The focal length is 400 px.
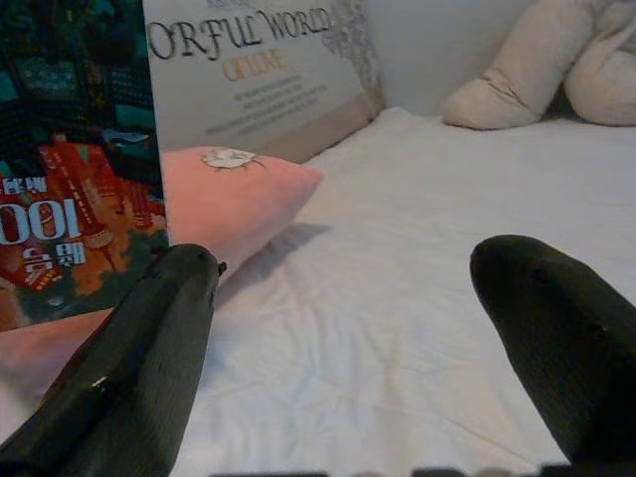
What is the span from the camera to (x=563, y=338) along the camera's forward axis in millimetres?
72

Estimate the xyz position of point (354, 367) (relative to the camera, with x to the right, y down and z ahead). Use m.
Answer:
(0.031, 0.109, 0.331)

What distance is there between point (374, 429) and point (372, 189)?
1.506 feet

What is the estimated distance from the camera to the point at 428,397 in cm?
29.9

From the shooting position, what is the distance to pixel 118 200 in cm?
25.8

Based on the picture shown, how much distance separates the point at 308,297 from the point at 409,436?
0.594 feet

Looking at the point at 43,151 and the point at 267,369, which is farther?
the point at 267,369

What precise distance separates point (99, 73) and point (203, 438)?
10.04 inches

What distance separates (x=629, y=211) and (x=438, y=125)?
1.749 ft

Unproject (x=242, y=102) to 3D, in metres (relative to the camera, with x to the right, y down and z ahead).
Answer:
(-0.140, -0.250, 0.753)

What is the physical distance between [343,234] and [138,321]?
48.6 cm

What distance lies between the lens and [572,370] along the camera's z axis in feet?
0.229

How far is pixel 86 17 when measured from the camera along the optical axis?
0.746ft

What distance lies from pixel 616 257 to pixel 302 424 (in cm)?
38.9

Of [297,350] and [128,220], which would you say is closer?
[128,220]

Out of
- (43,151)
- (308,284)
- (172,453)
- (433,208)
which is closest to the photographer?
(172,453)

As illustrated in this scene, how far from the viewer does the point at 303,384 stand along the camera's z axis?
0.321 meters

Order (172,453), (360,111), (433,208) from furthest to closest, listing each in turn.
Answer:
(360,111) → (433,208) → (172,453)

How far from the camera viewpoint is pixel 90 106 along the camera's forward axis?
238 millimetres

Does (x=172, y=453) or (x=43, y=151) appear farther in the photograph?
(x=43, y=151)

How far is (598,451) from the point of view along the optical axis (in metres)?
0.066

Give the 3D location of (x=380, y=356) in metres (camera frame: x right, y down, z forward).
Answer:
(0.054, 0.103, 0.340)

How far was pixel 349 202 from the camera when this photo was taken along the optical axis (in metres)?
0.643
